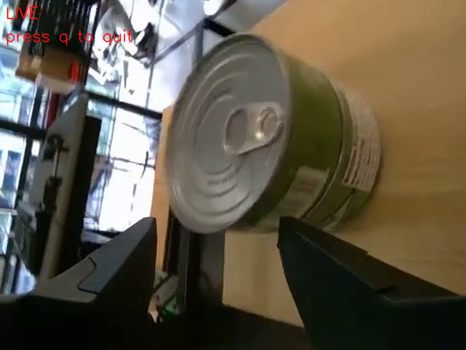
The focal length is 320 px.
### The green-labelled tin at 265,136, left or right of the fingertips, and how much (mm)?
right: 18 millimetres

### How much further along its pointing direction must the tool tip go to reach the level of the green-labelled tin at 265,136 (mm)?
21 millimetres

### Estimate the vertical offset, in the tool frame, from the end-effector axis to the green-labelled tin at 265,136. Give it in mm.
up: 28 millimetres

